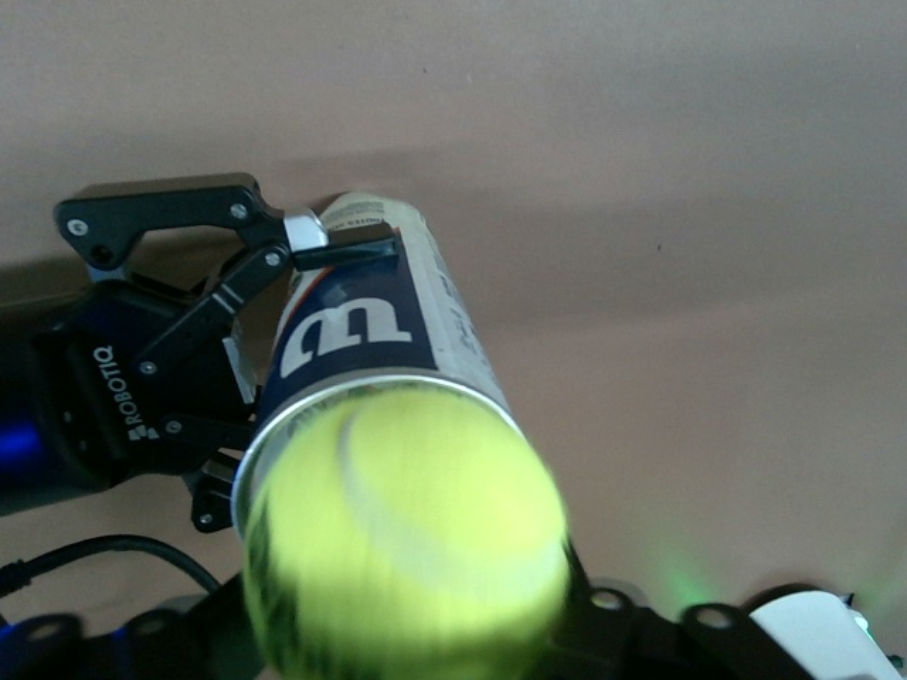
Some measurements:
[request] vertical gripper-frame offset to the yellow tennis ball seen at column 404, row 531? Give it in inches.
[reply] 1.3 inches up
